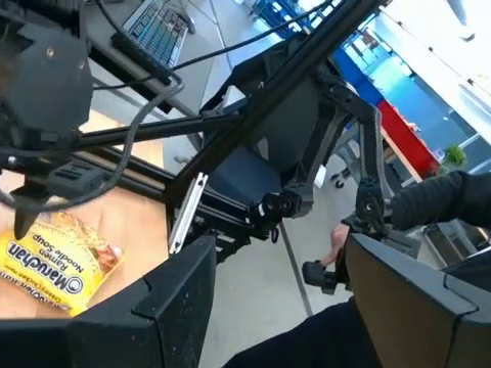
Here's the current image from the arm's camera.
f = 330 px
| claw tip to the packet located at (40,268) distance (millimeters) | 371 |
